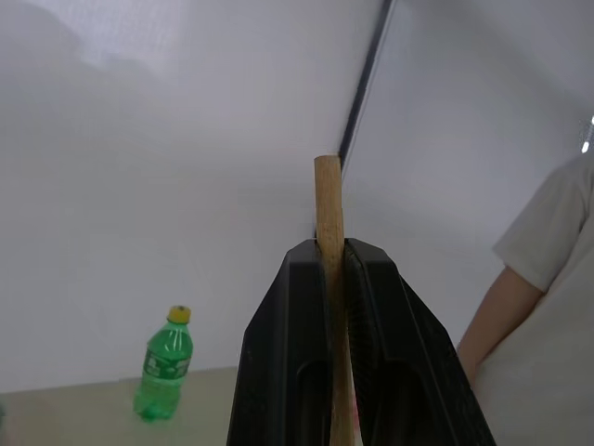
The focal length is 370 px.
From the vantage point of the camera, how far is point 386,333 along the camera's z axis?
0.063 m

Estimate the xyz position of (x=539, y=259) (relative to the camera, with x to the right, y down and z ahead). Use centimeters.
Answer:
(39.9, 5.8, 59.6)

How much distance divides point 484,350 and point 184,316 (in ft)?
1.641

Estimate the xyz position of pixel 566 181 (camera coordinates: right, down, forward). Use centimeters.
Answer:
(44.4, -7.1, 59.5)

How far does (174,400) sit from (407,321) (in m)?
0.564

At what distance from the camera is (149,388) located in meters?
0.512

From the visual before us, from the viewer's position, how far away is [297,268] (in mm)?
74

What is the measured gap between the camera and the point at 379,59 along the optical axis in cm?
79.7

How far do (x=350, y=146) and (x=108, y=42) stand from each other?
0.489 meters

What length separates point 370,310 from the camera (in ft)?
0.218

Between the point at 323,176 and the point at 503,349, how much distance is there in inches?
24.84

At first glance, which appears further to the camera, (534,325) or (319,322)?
(534,325)

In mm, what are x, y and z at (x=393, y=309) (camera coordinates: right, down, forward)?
(18, 15, 66)

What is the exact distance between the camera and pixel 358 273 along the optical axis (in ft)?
0.248

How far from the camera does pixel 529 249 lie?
0.609 metres

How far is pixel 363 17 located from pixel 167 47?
0.439 metres

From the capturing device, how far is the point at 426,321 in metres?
0.067

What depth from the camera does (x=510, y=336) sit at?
596mm

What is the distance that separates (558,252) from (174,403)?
64.3 centimetres
